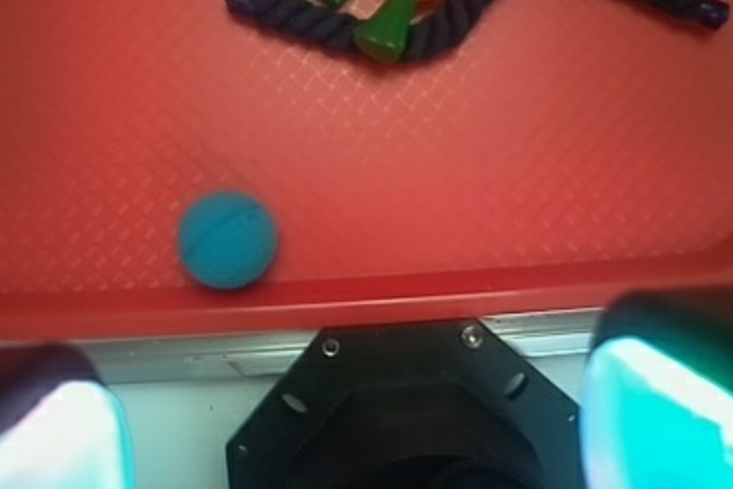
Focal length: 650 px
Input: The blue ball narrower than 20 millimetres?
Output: nope
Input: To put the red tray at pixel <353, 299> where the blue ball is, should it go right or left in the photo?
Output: left
